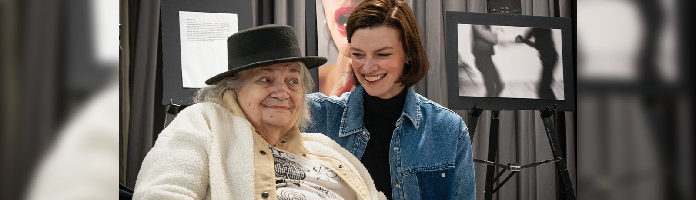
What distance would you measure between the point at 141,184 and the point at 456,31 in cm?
241

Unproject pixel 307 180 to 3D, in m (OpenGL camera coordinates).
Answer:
(-0.13, -0.25, -1.56)

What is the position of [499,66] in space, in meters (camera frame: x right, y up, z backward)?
(1.03, 0.23, -3.43)

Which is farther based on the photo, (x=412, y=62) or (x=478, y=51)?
(x=478, y=51)

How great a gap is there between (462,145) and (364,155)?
383 mm

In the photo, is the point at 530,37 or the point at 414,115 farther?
the point at 530,37

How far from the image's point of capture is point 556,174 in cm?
423

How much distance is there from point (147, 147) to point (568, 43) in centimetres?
292

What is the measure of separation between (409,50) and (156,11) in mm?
2094

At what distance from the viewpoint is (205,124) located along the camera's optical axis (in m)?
1.44

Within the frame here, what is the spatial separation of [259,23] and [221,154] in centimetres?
232

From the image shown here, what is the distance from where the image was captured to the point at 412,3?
3.96 metres

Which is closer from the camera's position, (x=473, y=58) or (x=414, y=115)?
(x=414, y=115)

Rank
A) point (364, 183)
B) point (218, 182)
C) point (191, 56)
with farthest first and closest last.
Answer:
1. point (191, 56)
2. point (364, 183)
3. point (218, 182)

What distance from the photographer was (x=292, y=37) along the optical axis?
1.72 m

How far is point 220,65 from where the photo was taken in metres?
3.09

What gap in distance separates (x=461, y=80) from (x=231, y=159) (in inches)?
82.9

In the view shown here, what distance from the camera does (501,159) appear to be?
408 centimetres

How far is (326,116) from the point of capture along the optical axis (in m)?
2.02

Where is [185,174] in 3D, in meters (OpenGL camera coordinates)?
(-0.43, -0.19, -1.32)

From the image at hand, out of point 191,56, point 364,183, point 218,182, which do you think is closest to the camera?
point 218,182

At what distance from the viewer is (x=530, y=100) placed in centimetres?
338

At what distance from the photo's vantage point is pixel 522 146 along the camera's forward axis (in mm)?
4098
